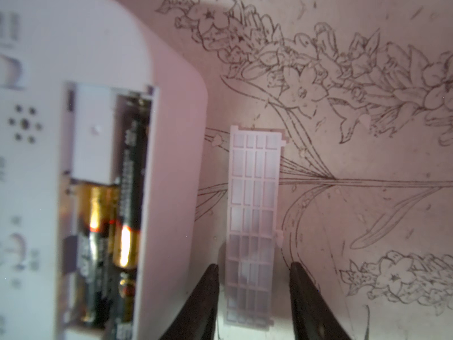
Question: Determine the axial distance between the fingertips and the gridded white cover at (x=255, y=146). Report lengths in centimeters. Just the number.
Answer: 2.4

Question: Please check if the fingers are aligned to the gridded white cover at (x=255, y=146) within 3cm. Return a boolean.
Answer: False

